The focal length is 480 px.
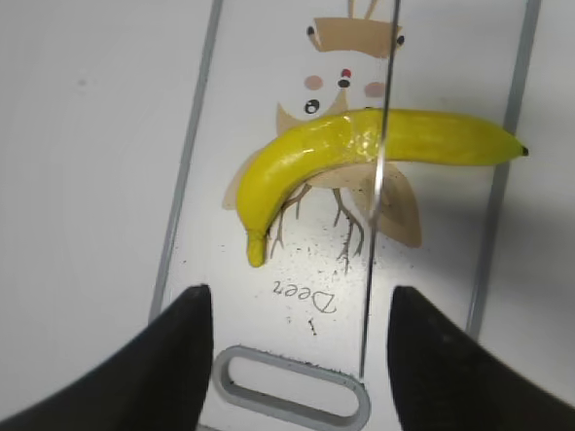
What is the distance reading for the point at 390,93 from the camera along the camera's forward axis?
321mm

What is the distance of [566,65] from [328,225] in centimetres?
18.1

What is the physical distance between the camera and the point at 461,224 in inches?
12.19

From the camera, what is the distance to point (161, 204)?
1.197 ft

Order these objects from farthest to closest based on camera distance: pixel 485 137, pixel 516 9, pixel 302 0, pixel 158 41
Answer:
pixel 158 41 → pixel 302 0 → pixel 516 9 → pixel 485 137

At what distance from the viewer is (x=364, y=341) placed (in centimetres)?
32.5

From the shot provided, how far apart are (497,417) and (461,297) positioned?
0.843ft

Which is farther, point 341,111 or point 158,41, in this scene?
point 158,41

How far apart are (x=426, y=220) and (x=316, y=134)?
9.2 centimetres

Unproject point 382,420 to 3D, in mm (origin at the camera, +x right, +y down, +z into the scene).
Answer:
(63, 135, 323)

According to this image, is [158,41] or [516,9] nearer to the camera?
[516,9]

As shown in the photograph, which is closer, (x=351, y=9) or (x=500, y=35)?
(x=500, y=35)

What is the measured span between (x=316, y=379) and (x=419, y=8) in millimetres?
262

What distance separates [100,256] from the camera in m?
0.378

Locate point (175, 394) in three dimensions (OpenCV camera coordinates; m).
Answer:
(-0.021, 0.033, 0.090)

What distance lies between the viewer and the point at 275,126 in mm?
340

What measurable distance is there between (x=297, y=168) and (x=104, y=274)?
0.182 metres

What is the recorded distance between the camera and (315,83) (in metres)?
0.333

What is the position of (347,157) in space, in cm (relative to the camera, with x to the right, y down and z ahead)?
(3.8, -3.7, 30.0)

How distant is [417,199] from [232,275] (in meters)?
0.141

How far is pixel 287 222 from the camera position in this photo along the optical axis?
33.7 centimetres

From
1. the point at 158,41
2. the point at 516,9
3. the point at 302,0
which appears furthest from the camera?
the point at 158,41

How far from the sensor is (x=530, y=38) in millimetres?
301
